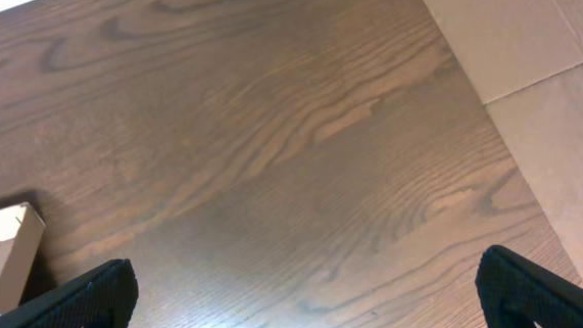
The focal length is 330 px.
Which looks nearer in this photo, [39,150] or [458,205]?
[39,150]

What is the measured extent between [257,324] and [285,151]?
235mm

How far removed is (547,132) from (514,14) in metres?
0.211

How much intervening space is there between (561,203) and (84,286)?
670 millimetres

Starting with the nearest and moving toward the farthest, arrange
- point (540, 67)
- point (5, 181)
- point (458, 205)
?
1. point (5, 181)
2. point (458, 205)
3. point (540, 67)

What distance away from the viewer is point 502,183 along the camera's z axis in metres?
0.519

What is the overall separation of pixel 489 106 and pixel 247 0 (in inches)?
16.53

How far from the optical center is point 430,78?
52.4cm

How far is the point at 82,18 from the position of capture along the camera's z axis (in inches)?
18.02

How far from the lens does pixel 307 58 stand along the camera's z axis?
49.7 cm

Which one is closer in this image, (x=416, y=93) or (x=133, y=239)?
(x=133, y=239)

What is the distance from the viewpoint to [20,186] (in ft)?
1.376

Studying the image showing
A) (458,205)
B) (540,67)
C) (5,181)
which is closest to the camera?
(5,181)

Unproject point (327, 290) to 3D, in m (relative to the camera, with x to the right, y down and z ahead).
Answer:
(0.050, 0.175, 0.458)

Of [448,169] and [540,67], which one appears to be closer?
[448,169]

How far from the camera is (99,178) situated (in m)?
0.434

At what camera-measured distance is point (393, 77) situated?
0.514 m

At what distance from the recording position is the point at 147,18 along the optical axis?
0.471 m

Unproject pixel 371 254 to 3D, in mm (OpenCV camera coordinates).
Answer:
(114, 130, 473)

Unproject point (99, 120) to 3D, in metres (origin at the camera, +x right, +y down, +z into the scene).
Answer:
(-0.258, -0.059, 0.444)

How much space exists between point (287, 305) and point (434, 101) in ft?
1.236

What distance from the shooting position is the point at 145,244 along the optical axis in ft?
1.416

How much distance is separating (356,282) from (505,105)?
1.241 feet
